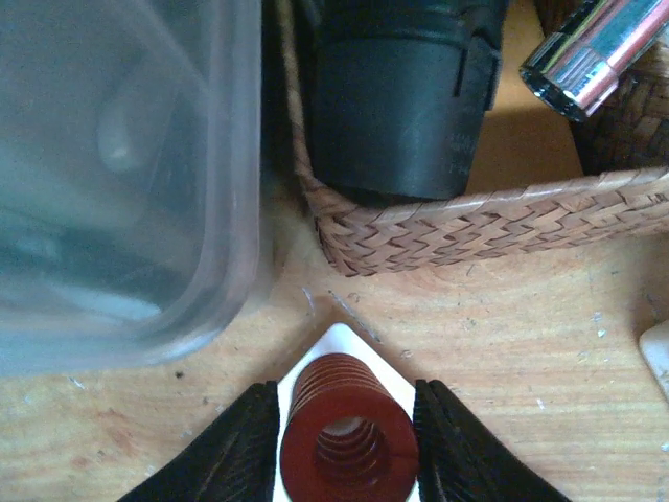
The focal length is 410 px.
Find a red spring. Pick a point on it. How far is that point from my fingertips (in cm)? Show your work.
Where the fingertips would meet: pixel (344, 399), depth: about 9.5 cm
Red spring: pixel (349, 449), depth: about 9.6 cm
Ahead = object depth - fingertip depth = 9.6 - 9.5 = 0.1 cm
Right of the fingertips: about 0.1 cm
Down from the fingertips: about 1.2 cm
Distance = sqrt(ahead^2 + right^2 + down^2) = sqrt(0.1^2 + 0.1^2 + 1.2^2) = 1.2 cm
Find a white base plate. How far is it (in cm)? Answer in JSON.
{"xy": [340, 339], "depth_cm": 17.3}
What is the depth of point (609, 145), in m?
0.141
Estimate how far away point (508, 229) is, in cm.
13.7
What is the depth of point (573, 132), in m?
0.160
